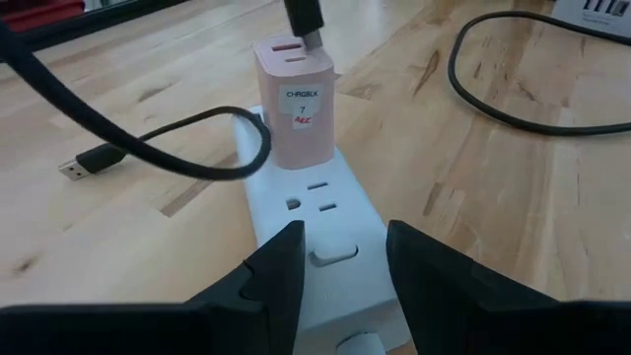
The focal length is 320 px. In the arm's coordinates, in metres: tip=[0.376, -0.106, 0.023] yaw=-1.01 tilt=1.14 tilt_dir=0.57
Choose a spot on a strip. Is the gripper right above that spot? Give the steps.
Strip: pixel (315, 212)
Where the gripper would land: (347, 241)
Offset right in the image ≈ -0.011 m
Offset up in the image ≈ 0.014 m
Image right, in the arm's axes = (cos(yaw), sin(yaw)) = (cos(-1.01), sin(-1.01)) = (0.532, -0.847)
Image up, in the arm's axes = (-sin(yaw), cos(yaw)) = (0.847, 0.532)
Move = offset right × image right + offset up × image up = -0.011 × (0.532, -0.847) + 0.014 × (0.847, 0.532) = (0.006, 0.017) m
New position = tip + move = (0.376, -0.106) + (0.006, 0.017) = (0.382, -0.089) m
Distance to move = √(0.006² + 0.017²) = 0.018 m
Lined up (within 0.02 m)? 0.018 < 0.02, so yes
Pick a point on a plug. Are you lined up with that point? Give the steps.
Plug: pixel (306, 18)
Where the gripper would land: (347, 241)
Offset right in the image ≈ -0.013 m
Offset up in the image ≈ 0.062 m
Image right, in the arm's axes = (cos(yaw), sin(yaw)) = (cos(-1.01), sin(-1.01)) = (0.532, -0.847)
Image up, in the arm's axes = (-sin(yaw), cos(yaw)) = (0.847, 0.532)
Move = offset right × image right + offset up × image up = -0.013 × (0.532, -0.847) + 0.062 × (0.847, 0.532) = (0.046, 0.044) m
New position = tip + move = (0.376, -0.106) + (0.046, 0.044) = (0.422, -0.062) m
Distance to move = √(0.046² + 0.044²) = 0.064 m
Lined up (within 0.02 m)? 0.064 ≥ 0.02, so no
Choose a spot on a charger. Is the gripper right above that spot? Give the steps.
Charger: pixel (296, 108)
Where the gripper would land: (347, 241)
Offset right in the image ≈ -0.018 m
Offset up in the image ≈ 0.043 m
Image right, in the arm's axes = (cos(yaw), sin(yaw)) = (cos(-1.01), sin(-1.01)) = (0.532, -0.847)
Image up, in the arm's axes = (-sin(yaw), cos(yaw)) = (0.847, 0.532)
Move = offset right × image right + offset up × image up = -0.018 × (0.532, -0.847) + 0.043 × (0.847, 0.532) = (0.027, 0.038) m
New position = tip + move = (0.376, -0.106) + (0.027, 0.038) = (0.403, -0.068) m
Distance to move = √(0.027² + 0.038²) = 0.047 m
Lined up (within 0.02 m)? 0.047 ≥ 0.02, so no
